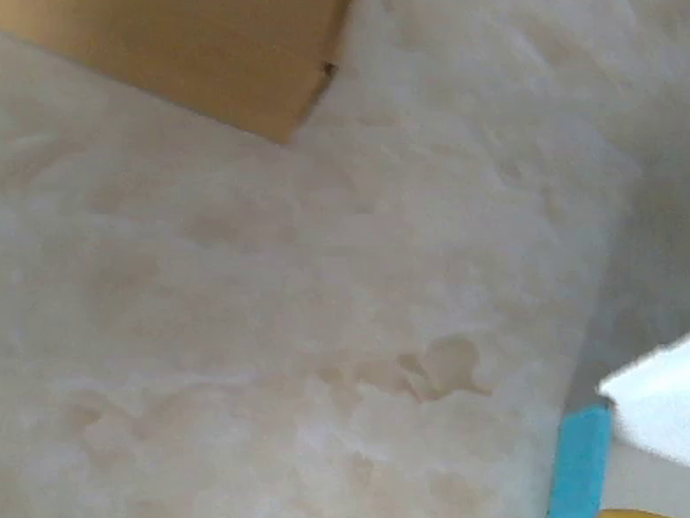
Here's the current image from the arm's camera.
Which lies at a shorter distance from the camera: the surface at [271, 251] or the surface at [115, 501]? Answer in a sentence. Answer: In this photo, of the surface at [271, 251] and the surface at [115, 501], the one closer to the camera is the surface at [115, 501].
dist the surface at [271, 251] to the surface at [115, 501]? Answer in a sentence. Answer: The surface at [115, 501] lies at a distance from the surface at [271, 251] of about 11 centimetres.
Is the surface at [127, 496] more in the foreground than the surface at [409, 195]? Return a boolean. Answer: True
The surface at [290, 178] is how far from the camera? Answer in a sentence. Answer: Seen from the camera, the surface at [290, 178] lies at a depth of 30 centimetres.
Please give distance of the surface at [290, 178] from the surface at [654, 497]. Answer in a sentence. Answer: A straight line from the surface at [290, 178] to the surface at [654, 497] would be 22 centimetres long.
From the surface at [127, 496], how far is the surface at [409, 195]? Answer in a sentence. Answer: The distance of the surface at [127, 496] from the surface at [409, 195] is about 18 centimetres.
